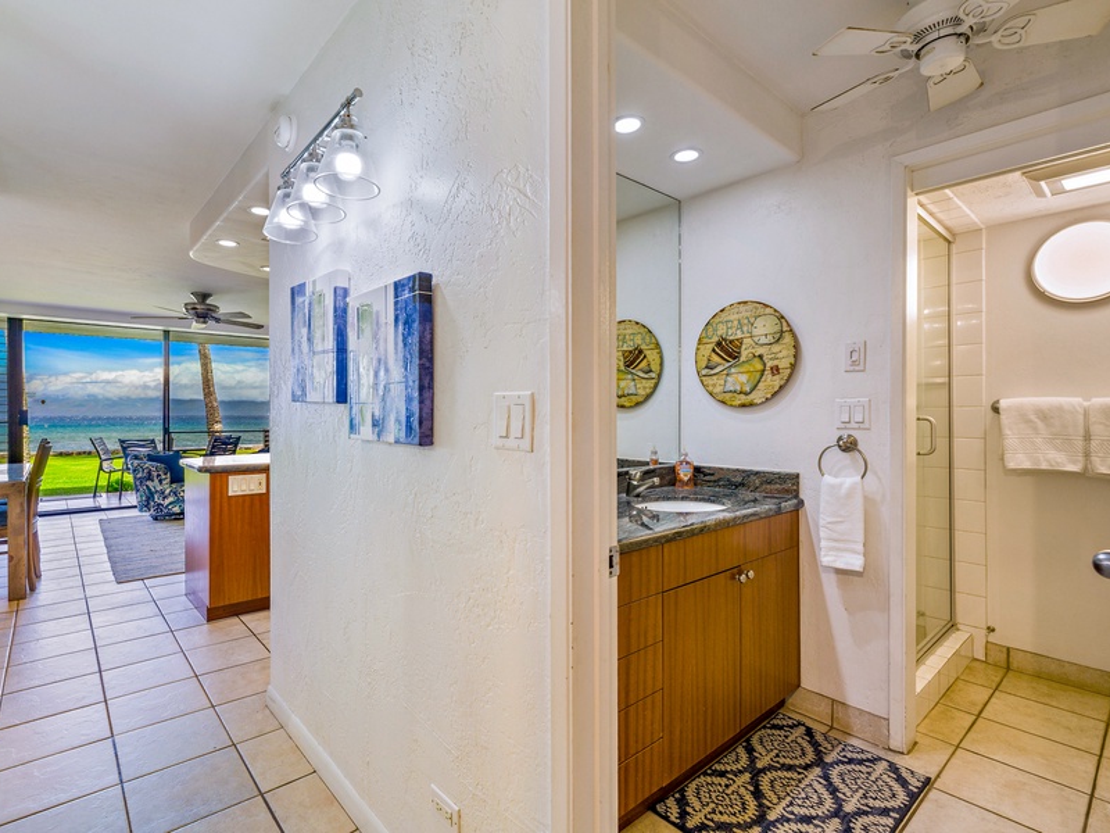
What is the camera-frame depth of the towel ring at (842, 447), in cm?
208.8
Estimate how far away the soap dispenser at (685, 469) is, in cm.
251.2
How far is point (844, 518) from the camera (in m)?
2.059
